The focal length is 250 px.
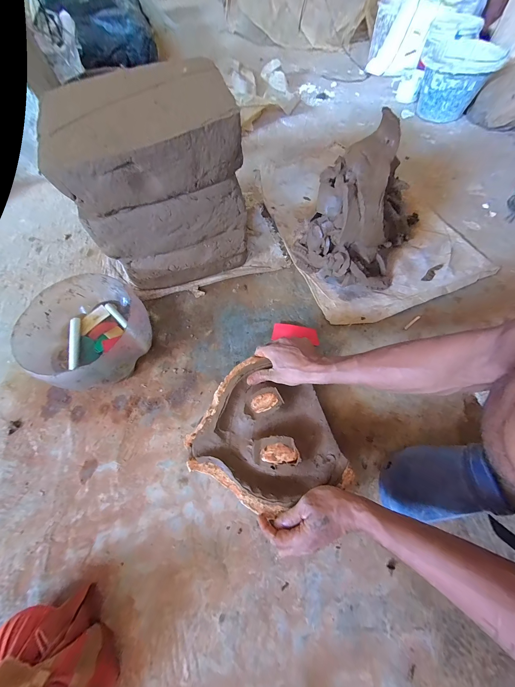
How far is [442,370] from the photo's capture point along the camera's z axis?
331 mm

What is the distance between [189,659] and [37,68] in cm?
174.7

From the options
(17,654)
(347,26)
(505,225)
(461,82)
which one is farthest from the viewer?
(347,26)

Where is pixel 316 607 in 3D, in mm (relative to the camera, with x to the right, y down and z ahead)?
(91, 404, 378)

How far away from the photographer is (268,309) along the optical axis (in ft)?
2.043

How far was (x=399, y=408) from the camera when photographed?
496 mm

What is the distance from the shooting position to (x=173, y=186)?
16.67 inches

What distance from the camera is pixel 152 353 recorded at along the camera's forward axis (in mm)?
585

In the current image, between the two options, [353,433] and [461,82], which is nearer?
[353,433]

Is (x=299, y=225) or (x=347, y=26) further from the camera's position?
(x=347, y=26)

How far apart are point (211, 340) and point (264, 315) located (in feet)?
0.479

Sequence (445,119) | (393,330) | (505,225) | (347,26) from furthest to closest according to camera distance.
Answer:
(347,26), (445,119), (505,225), (393,330)

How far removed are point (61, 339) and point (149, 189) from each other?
417 millimetres

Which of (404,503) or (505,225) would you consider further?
(505,225)

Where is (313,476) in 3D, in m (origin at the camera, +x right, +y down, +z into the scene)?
(0.095, 0.224, 0.417)

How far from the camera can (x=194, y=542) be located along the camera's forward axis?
0.422 meters

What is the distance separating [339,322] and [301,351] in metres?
0.193

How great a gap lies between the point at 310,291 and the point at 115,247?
0.449 meters

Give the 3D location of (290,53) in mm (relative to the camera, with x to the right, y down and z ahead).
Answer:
(179, -1598, 1360)

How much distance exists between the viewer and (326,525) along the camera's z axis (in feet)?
1.121

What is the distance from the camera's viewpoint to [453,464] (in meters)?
0.394

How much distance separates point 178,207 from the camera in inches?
18.21

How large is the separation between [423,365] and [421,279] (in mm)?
386
